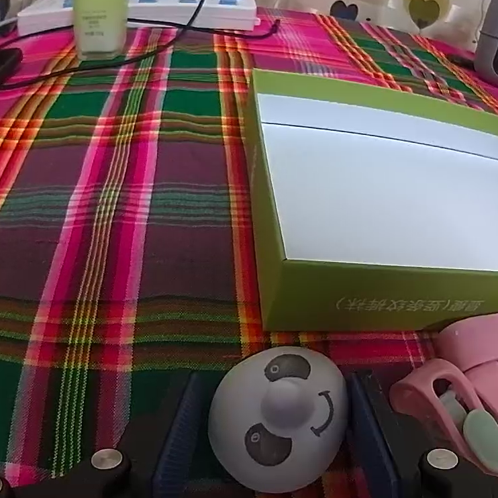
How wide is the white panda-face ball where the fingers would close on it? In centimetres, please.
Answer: about 3.7 cm
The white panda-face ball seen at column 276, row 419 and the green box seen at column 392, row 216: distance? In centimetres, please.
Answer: about 12.9 cm
